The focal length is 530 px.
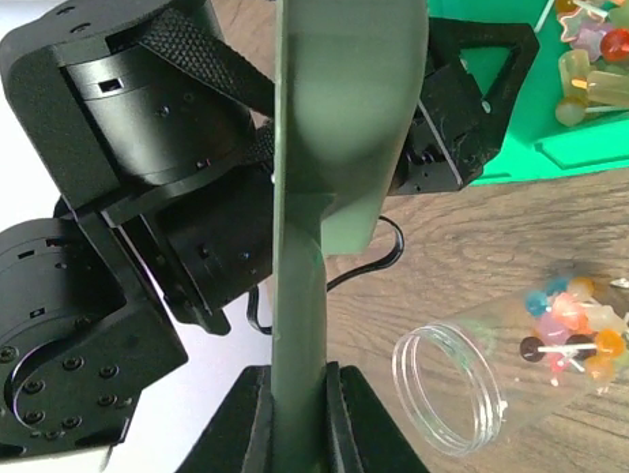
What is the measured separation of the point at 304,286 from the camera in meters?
0.087

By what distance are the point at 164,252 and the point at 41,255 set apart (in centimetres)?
4.5

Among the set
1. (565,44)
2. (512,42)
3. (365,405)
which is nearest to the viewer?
(365,405)

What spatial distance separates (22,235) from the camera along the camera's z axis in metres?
0.200

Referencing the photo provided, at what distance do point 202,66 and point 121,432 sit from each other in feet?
0.467

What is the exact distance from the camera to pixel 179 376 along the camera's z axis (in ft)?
2.528

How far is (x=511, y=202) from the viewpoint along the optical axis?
1.163 ft

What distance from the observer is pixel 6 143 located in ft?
2.211

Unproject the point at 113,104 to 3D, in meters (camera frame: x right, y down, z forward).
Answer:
(-0.060, -0.039, 0.153)

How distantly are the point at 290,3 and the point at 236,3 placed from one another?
2.158 ft

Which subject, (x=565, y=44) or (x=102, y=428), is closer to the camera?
(x=102, y=428)

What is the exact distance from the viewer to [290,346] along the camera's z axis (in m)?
0.082

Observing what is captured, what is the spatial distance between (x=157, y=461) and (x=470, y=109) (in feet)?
2.356

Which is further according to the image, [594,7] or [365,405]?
[594,7]

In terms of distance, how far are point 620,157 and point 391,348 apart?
0.315 meters

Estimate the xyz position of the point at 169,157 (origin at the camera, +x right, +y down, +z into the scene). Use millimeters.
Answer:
(-46, -25, 167)

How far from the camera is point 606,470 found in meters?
0.339

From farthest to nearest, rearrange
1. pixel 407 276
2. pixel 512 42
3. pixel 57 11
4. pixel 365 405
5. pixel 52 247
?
pixel 407 276
pixel 512 42
pixel 52 247
pixel 57 11
pixel 365 405

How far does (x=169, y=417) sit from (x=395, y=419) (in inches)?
14.61

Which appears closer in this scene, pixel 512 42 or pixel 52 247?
pixel 52 247

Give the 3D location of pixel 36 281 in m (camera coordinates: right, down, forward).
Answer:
(-0.095, 0.015, 0.178)

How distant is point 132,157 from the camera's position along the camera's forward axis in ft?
0.544

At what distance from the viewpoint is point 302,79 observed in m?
0.079
